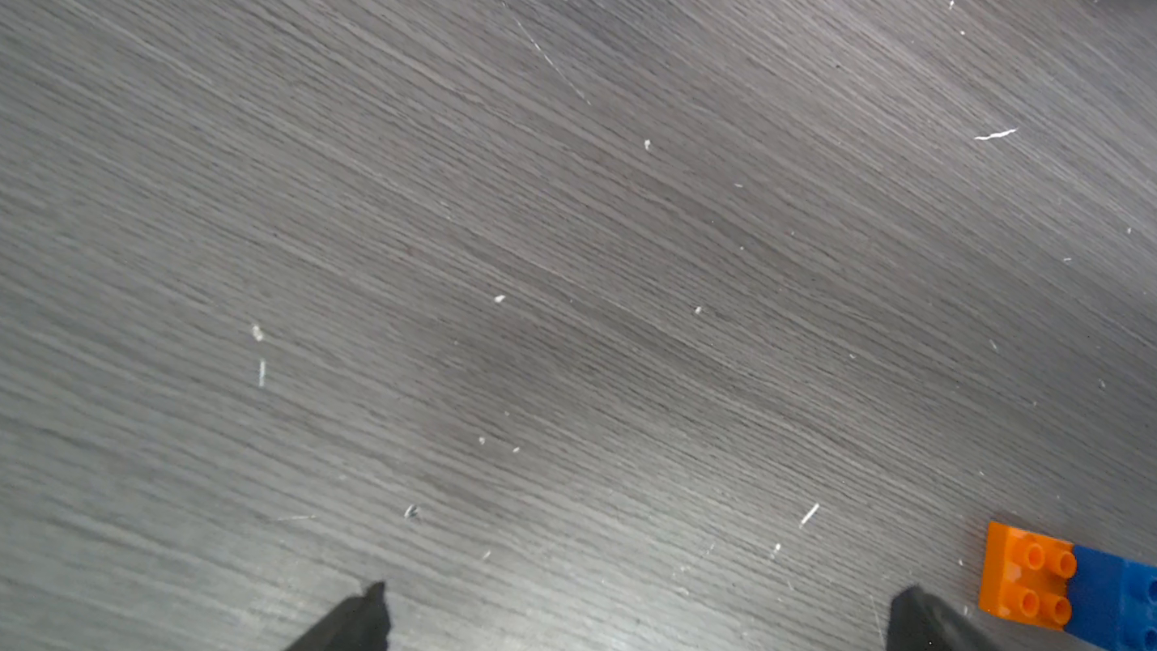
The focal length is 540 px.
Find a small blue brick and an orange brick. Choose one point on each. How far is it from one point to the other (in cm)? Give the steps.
Small blue brick: pixel (1130, 601), depth ~ 19.6 cm
Orange brick: pixel (1028, 568), depth ~ 20.4 cm
Gap in the image plane ~ 3.2 cm
Depth gap = 20.4 - 19.6 = 0.8 cm
Distance = sqrt(gap in the image plane**2 + depth gap**2) = sqrt(3.2**2 + 0.8**2) = 3.3 cm
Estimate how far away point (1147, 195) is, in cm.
25.9
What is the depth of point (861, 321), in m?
0.21
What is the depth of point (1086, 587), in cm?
20.5
